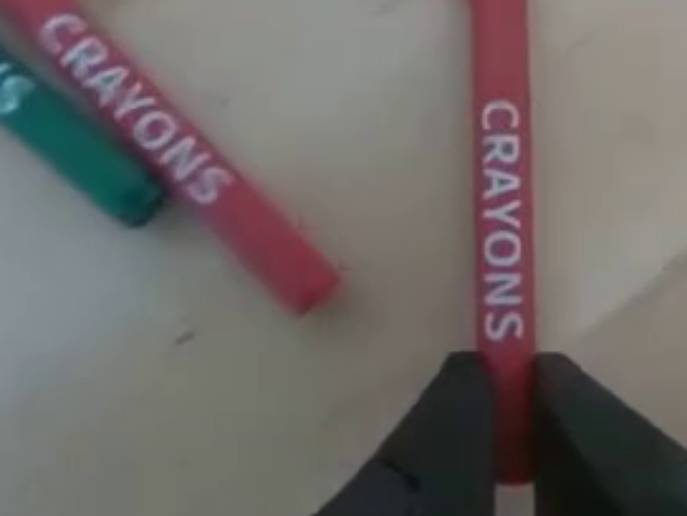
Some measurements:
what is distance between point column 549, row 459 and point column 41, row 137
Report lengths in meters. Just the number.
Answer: 0.068
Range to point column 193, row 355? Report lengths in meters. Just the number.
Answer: 0.104
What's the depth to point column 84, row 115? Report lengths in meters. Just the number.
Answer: 0.102
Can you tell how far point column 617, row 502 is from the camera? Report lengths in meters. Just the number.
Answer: 0.064
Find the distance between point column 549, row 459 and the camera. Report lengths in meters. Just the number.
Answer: 0.081
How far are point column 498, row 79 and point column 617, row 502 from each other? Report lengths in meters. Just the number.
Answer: 0.055
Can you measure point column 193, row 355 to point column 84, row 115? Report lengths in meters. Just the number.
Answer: 0.032
